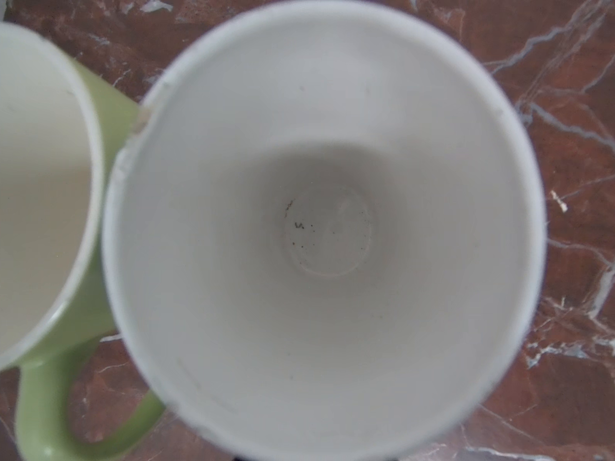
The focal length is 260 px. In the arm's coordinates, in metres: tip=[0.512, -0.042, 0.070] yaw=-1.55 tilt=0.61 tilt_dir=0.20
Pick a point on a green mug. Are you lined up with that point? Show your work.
Green mug: pixel (19, 200)
Spot straight below the gripper: (331, 335)
Gap right in the image ≈ -0.113 m
Gap up in the image ≈ 0.061 m
Image right, in the arm's axes = (cos(yaw), sin(yaw)) = (cos(-1.55), sin(-1.55)) = (0.021, -1.000)
Image up, in the arm's axes = (-sin(yaw), cos(yaw)) = (1.000, 0.021)
Move = gap right × image right + gap up × image up = -0.113 × (0.021, -1.000) + 0.061 × (1.000, 0.021) = (0.059, 0.114) m
New position = tip + move = (0.512, -0.042) + (0.059, 0.114) = (0.571, 0.072) m
Length of the move = √(0.059² + 0.114²) = 0.128 m
Lined up (within 0.02 m)? 0.128 ≥ 0.02, so no
